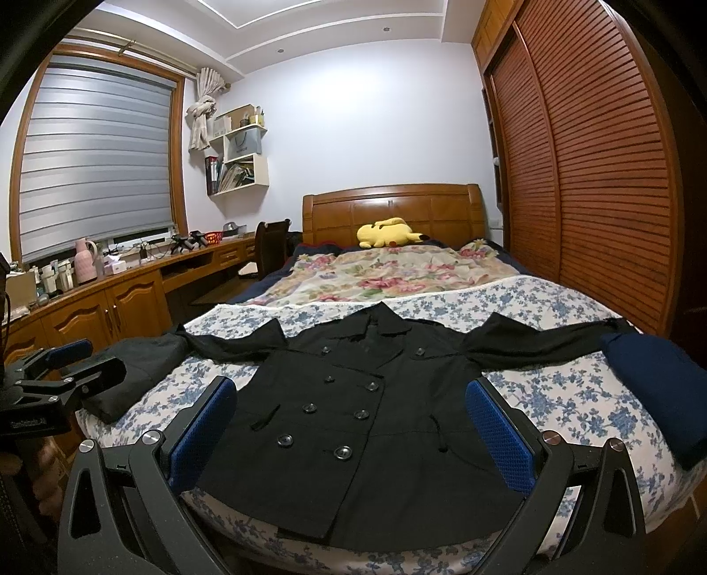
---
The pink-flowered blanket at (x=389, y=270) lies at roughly 1.5m from the camera.
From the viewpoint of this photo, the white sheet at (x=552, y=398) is 0.4m away.
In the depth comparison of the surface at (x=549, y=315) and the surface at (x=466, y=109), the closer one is the surface at (x=549, y=315).
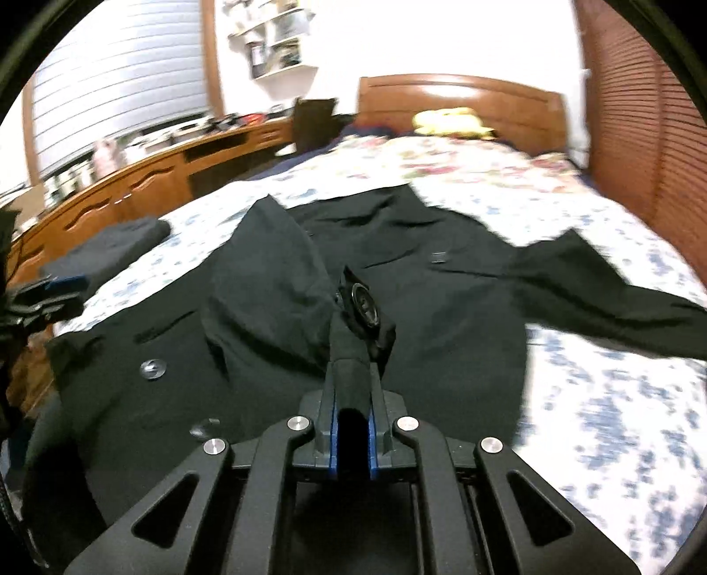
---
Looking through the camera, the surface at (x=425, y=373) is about 0.2m away.
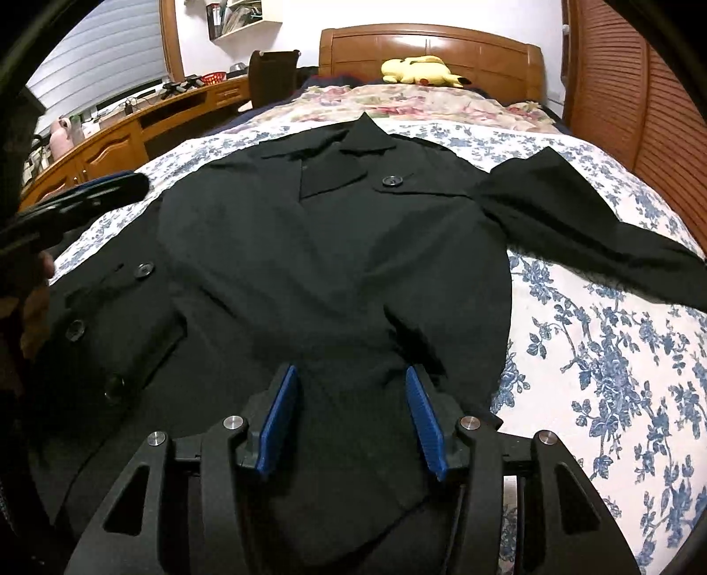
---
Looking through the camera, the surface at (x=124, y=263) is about 0.2m away.
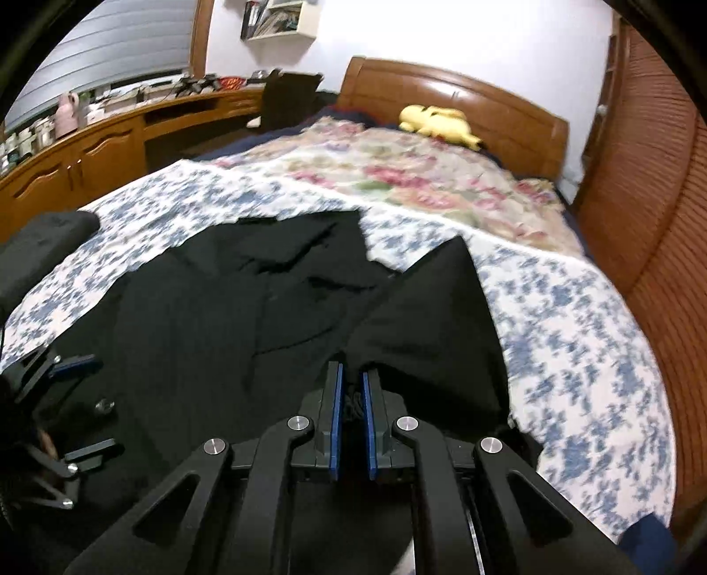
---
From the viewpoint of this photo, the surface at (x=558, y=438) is 0.2m away.
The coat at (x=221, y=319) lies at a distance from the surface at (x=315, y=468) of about 0.3m.
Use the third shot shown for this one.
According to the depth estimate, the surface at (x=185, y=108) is 1.0m from the camera.
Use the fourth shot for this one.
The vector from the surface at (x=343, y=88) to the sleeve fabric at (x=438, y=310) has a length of 1.8m.
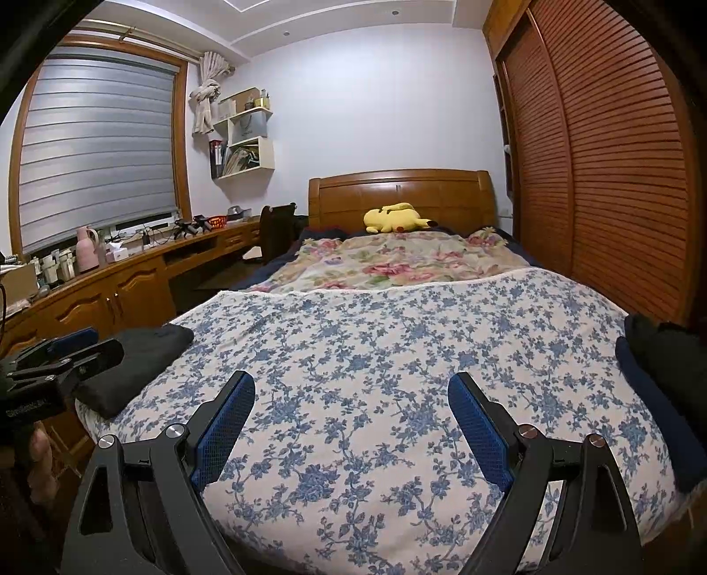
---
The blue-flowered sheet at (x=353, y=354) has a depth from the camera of 0.6m.
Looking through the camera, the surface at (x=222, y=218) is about 1.9m away.
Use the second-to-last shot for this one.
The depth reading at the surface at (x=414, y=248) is 0.5m.
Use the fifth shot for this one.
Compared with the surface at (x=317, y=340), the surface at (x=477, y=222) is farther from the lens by 1.1m.
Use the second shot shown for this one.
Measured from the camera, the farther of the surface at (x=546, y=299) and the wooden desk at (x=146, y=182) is the wooden desk at (x=146, y=182).
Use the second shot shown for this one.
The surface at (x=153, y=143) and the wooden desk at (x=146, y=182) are 0.5m apart.
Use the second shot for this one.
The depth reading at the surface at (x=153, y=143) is 1.1m.
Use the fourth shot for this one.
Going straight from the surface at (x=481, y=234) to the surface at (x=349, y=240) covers 0.3m.
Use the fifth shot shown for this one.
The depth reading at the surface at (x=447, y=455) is 0.3m.
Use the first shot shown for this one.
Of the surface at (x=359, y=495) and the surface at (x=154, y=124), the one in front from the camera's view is the surface at (x=359, y=495).
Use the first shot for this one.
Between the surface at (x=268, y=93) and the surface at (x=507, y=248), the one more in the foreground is the surface at (x=507, y=248).
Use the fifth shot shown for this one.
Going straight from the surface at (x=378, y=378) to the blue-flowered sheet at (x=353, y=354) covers 0.1m.
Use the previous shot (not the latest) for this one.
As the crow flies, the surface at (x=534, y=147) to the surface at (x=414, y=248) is 1.3m.
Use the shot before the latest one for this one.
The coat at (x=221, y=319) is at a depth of 0.3m.
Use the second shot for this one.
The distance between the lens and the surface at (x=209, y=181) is 1.3m.
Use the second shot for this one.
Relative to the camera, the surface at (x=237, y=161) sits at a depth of 1.4m.
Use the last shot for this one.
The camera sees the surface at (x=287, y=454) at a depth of 0.3m.
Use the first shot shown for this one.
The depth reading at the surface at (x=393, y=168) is 2.0m.
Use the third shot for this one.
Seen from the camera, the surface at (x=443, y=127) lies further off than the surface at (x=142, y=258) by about 0.3m.
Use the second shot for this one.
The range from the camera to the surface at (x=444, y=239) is 0.4m.
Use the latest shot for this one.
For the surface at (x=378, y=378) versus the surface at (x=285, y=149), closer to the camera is the surface at (x=378, y=378).
